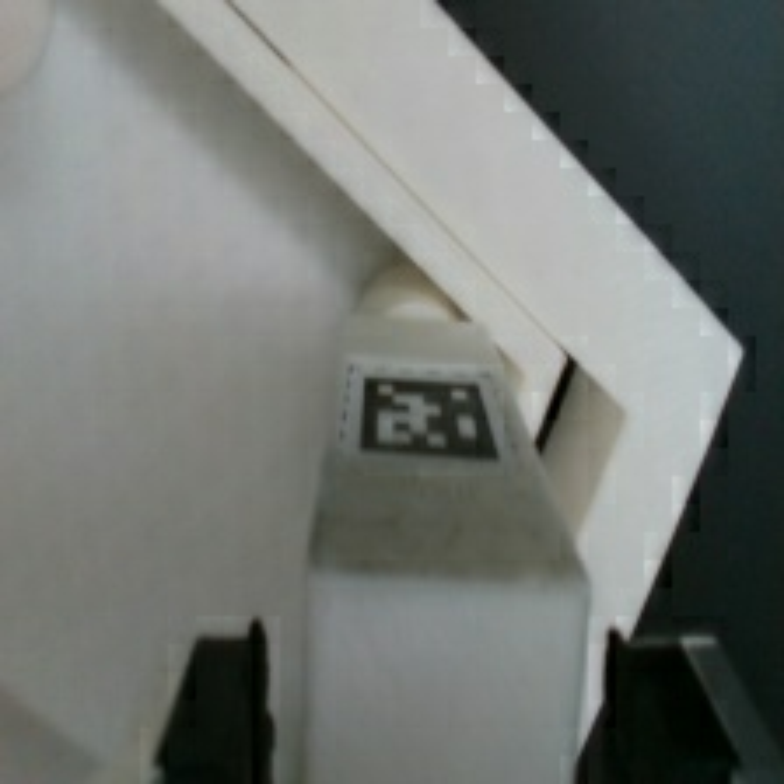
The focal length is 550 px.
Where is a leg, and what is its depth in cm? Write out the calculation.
Position in the image: (439, 526)
Edges: (309, 548), (575, 555)
Span in the image = sqrt((575 - 309)^2 + (555 - 548)^2) = 266 px
Real span: about 2.9 cm
Distance from the camera = focal length * real span / span in the image = 550 * 2.9 / 266 = 6.0 cm
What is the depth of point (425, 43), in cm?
10.9
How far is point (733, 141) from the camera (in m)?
0.144
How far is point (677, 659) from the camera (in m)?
0.079
